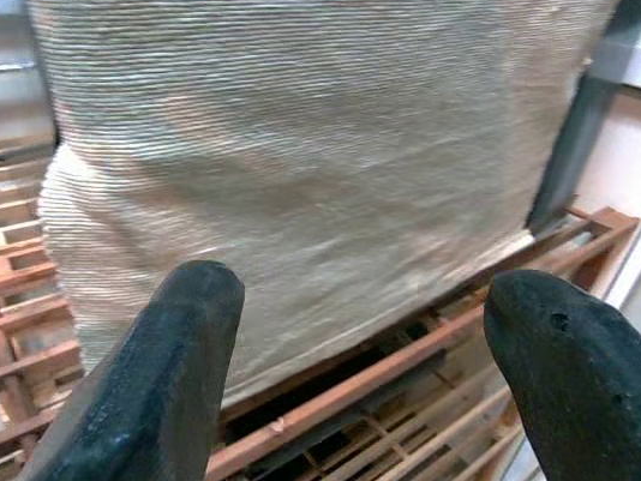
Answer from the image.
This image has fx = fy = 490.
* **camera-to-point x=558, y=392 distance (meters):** 0.074
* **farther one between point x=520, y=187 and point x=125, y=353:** point x=520, y=187
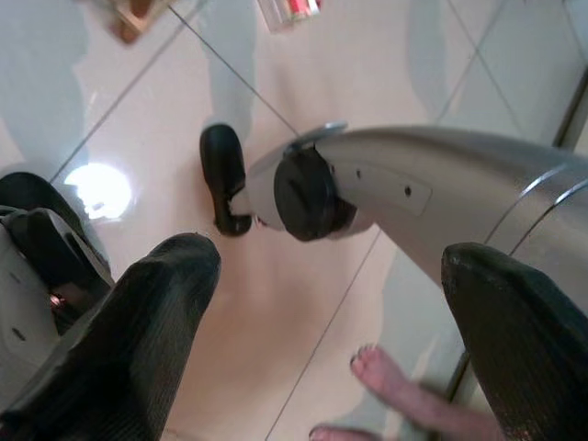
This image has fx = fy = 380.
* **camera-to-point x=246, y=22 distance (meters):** 0.641
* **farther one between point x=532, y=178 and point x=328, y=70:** point x=328, y=70
